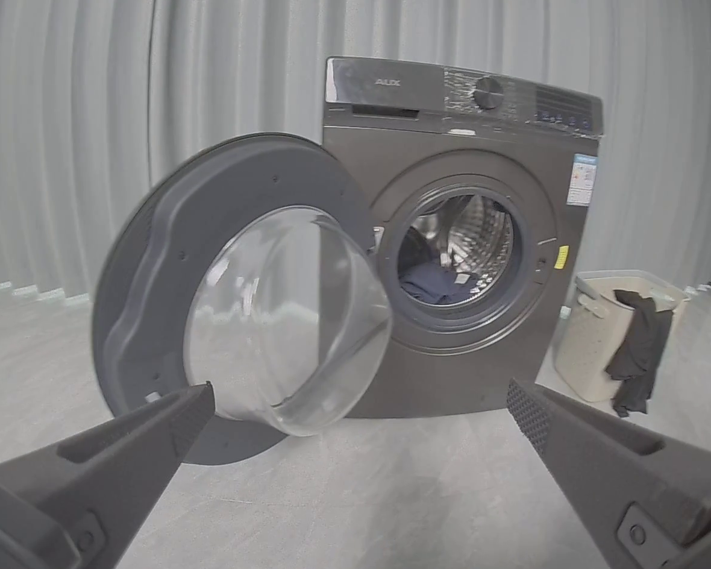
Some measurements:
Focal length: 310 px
[request] camera to the door located at 150,273 distance pls
A) 5.4 centimetres
B) 51.9 centimetres
C) 24.4 centimetres
D) 11.4 centimetres
[reply] C
[request] Is the camera closer to pixel 490,369 than to pixel 549,91?
A) Yes
B) No
[reply] B
[request] Is it the case that pixel 94,204 is closer to the camera than pixel 468,173?
A) No
B) Yes
[reply] A
[request] Is it pixel 323,352 or pixel 322,501 that's farther from the camera?
A) pixel 322,501
B) pixel 323,352
[reply] A
